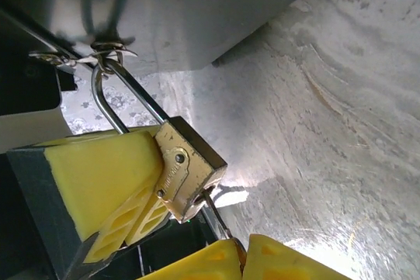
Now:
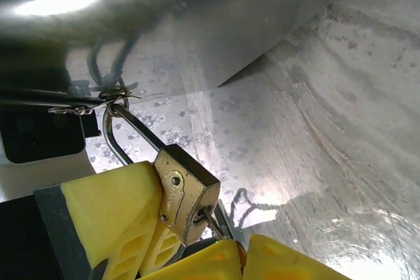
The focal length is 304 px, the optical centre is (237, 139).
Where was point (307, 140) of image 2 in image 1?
[307, 98]
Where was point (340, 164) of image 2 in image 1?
[341, 114]
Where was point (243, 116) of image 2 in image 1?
[234, 88]
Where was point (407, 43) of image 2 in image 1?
out of view
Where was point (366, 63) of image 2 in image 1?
[376, 20]
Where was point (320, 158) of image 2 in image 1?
[320, 112]
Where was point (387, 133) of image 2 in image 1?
[390, 77]
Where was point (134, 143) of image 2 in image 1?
[102, 124]
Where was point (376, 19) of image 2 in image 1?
out of view
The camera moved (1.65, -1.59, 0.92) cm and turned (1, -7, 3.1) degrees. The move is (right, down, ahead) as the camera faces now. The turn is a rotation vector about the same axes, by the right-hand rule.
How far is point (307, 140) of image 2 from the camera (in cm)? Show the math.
Same point in image 1: (307, 98)
Lens distortion: small
With the camera's turn undone = (307, 98) rotated by (-1, 7, -3.1) degrees = (345, 97)
Shift in y = 97 - 140 = -43 px
Pixels from centre = 97 - 139 = -42 px
Depth = (focal length * move down - pixels from centre * move ahead) / shift = (304 * (-1.59) - (-42) * 0.92) / (-43) = (-483.36 - (-38.64)) / (-43) = -444.72 / (-43) = 10.3 cm
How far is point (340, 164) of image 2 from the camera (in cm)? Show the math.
Same point in image 1: (341, 114)
Lens distortion: small
With the camera's turn undone = (341, 114) rotated by (-1, 7, -3.1) degrees = (383, 111)
Shift in y = 111 - 164 = -53 px
Pixels from centre = 111 - 139 = -28 px
Depth = (focal length * move down - pixels from centre * move ahead) / shift = (304 * (-1.59) - (-28) * 0.92) / (-53) = (-483.36 - (-25.76)) / (-53) = -457.6 / (-53) = 8.6 cm
